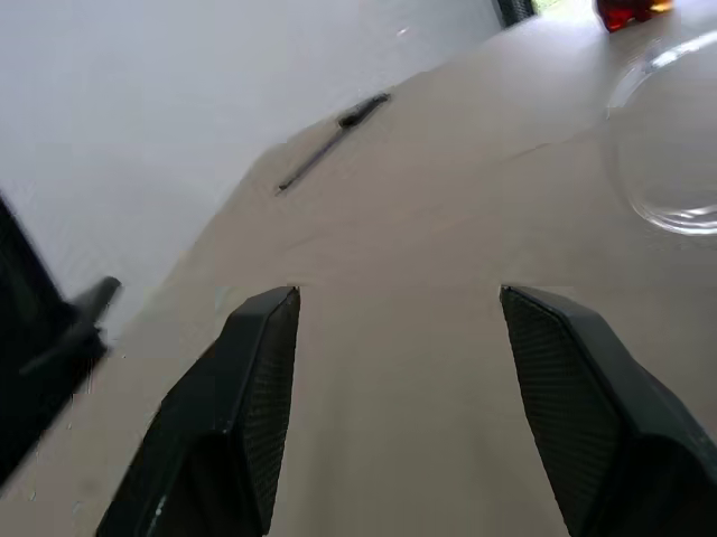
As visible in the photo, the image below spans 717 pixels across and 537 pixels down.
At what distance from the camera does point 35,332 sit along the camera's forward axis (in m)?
0.801

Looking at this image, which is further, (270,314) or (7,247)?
(7,247)

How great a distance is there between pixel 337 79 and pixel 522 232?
0.698 meters

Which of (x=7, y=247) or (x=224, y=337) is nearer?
(x=224, y=337)

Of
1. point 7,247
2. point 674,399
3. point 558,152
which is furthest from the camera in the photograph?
point 7,247

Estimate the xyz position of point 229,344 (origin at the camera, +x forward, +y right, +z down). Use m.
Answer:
(0.071, -0.021, 0.012)

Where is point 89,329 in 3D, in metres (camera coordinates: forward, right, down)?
(0.747, -0.463, 0.103)

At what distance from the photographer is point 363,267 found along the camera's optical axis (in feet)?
0.943

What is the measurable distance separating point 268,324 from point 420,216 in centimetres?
23.9

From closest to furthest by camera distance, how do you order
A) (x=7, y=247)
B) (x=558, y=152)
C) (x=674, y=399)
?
(x=674, y=399) < (x=558, y=152) < (x=7, y=247)

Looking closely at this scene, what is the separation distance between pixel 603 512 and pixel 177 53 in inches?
36.82

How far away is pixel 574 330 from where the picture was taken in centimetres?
7.3

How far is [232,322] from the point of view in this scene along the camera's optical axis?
0.076m

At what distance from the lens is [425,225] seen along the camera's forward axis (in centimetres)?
29.0

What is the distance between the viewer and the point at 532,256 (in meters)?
0.208

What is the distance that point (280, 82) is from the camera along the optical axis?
0.823 m

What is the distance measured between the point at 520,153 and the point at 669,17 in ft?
0.670

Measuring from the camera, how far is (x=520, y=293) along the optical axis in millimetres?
94

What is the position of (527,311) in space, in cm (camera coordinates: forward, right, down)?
(8.9, 3.4, 0.9)

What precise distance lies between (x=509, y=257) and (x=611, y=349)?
0.153 m

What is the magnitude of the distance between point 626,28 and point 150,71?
77.2 centimetres

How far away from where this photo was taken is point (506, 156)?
0.310 meters

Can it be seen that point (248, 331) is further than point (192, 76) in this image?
No
